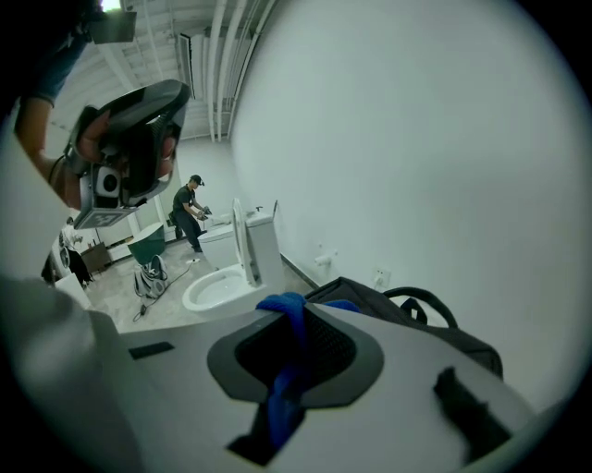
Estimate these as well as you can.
Operator: how far away is the spot at (204, 166) from the camera in this shot
Use m.
Robot: 3.00 m
Operator: How far is the spot at (219, 176) to the spot at (204, 264), in m?
Robot: 2.52 m
Operator: Estimate the distance from the camera to the spot at (204, 264). Use m.
Robot: 1.79 m
Operator: What's the 3D distance the spot at (170, 229) to the spot at (233, 167), in m?
Robot: 2.39 m
Operator: Is the spot at (285, 201) nearer than 2 m to the camera or not?
Robot: yep
Operator: Estimate the distance from the camera to the spot at (219, 176). Use m.
Robot: 3.21 m
Operator: i need the depth for the spot at (170, 229)
Use m.
Robot: 2.97 m
Operator: Seen from the camera, which is farther off, the spot at (233, 167) or the spot at (310, 158)?
Robot: the spot at (233, 167)
